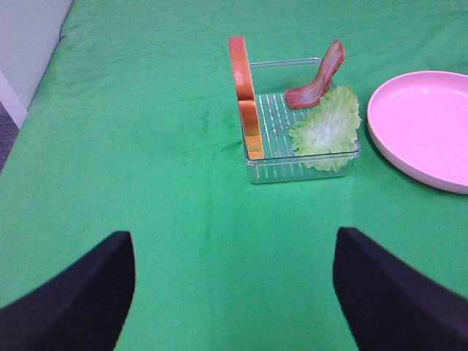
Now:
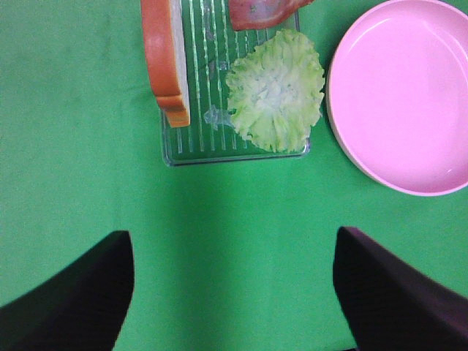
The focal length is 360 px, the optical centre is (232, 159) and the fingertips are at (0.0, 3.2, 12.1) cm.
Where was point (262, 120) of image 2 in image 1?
[321, 151]
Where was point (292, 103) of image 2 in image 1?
[340, 129]
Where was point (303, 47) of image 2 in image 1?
[339, 92]
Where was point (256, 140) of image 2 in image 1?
[318, 164]
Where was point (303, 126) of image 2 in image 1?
[351, 137]
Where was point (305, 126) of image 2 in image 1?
[352, 135]
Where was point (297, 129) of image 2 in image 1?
[348, 141]
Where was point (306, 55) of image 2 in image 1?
[342, 94]
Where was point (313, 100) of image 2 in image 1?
[353, 114]
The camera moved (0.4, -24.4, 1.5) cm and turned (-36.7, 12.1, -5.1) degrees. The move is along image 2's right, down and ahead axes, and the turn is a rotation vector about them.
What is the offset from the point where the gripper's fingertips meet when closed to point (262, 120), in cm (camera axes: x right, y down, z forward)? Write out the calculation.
In image 1: (321, 151)
Lens distortion: small
Corrected for the turn = (321, 151) rotated by (36.7, -12.1, 5.1) degrees = (265, -110)
Parallax in y = -110 - 120 = -230 px
Pixels from centre = -110 - 159 = -269 px
Depth = (focal length * move down - pixels from centre * move ahead) / parallax = (360 * (-24.4) - (-269) * 1.5) / (-230) = (-8784 - (-403.5)) / (-230) = -8380.5 / (-230) = 36.4 cm
Right of the camera = (x - centre x) * depth / focal length = (262 - 232) * 36.4 / 360 = 3.0 cm
Down from the camera = (y - centre y) * depth / focal length = (120 - 159) * 36.4 / 360 = -3.9 cm
From the fingertips = (right, down, depth) - fingertips = (3.0, -3.9, 36.4) - (0.0, 3.2, 12.1) = (3.0, -7.1, 24.3) cm
Would the fingertips close on that exact spot? no
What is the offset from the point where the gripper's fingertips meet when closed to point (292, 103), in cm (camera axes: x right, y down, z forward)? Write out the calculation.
In image 1: (340, 129)
Lens distortion: small
Corrected for the turn = (340, 129) rotated by (36.7, -12.1, 5.1) degrees = (294, -139)
Parallax in y = -139 - 103 = -242 px
Pixels from centre = -139 - 159 = -298 px
Depth = (focal length * move down - pixels from centre * move ahead) / parallax = (360 * (-24.4) - (-298) * 1.5) / (-242) = (-8784 - (-447)) / (-242) = -8337 / (-242) = 34.5 cm
Right of the camera = (x - centre x) * depth / focal length = (292 - 232) * 34.5 / 360 = 5.8 cm
Down from the camera = (y - centre y) * depth / focal length = (103 - 159) * 34.5 / 360 = -5.4 cm
From the fingertips = (right, down, depth) - fingertips = (5.8, -5.4, 34.5) - (0.0, 3.2, 12.1) = (5.8, -8.6, 22.4) cm
Would the fingertips close on that exact spot? no
